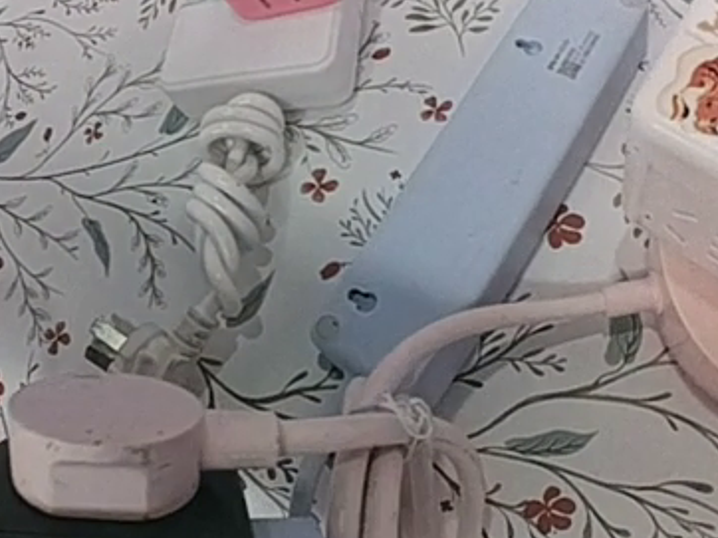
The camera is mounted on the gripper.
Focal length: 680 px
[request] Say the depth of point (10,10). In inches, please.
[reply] about 14.9 in
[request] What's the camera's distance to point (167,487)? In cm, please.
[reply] about 10.6 cm
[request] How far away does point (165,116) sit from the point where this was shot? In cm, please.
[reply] about 30.0 cm
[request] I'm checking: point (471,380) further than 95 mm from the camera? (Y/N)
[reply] Y
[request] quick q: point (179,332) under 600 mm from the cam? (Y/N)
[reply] Y
